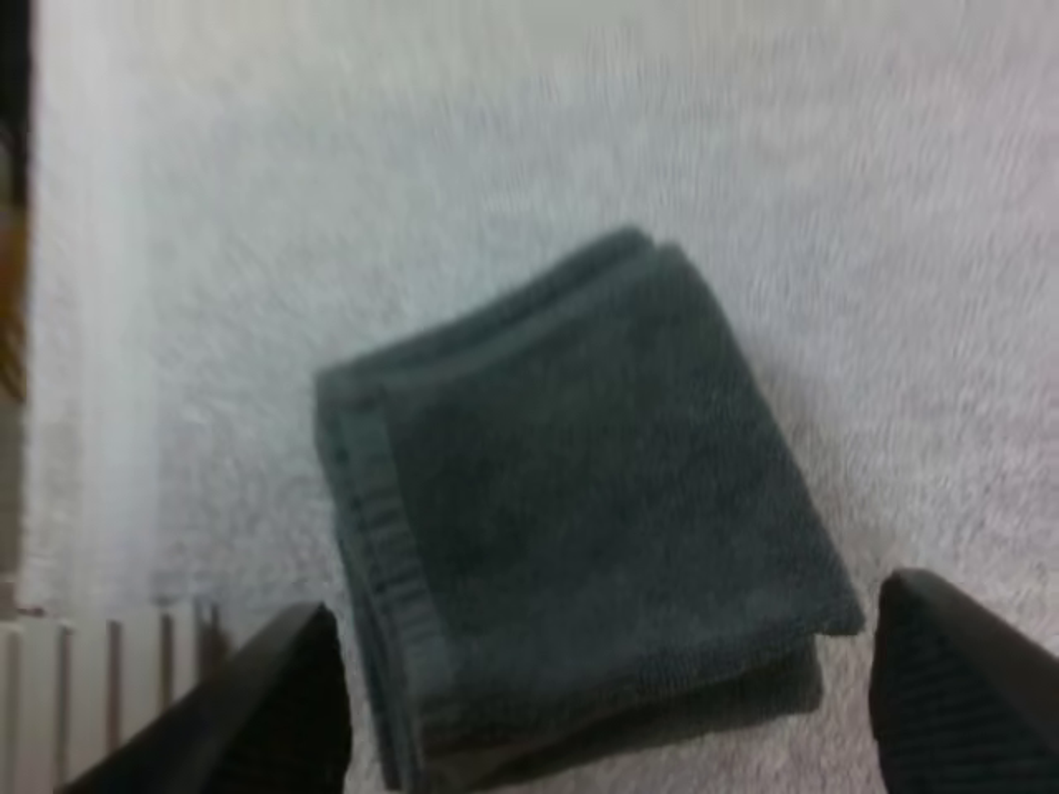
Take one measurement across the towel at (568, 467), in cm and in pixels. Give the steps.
True span ≈ 16.1 cm
Endpoints: (525, 287), (635, 745)
Apparent span = sqrt((635 - 525)^2 + (745 - 287)^2) = 471 px
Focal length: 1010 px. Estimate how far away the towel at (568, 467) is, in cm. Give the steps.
Distance = focal length * true span / apparent span = 1010 * 16.1 / 471 = 34.5 cm
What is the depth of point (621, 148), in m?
0.401
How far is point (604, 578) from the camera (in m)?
0.331
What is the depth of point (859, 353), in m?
0.374
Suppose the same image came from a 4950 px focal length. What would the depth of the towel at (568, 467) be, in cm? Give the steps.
Distance = focal length * true span / apparent span = 4950 * 16.1 / 471 = 169.2 cm
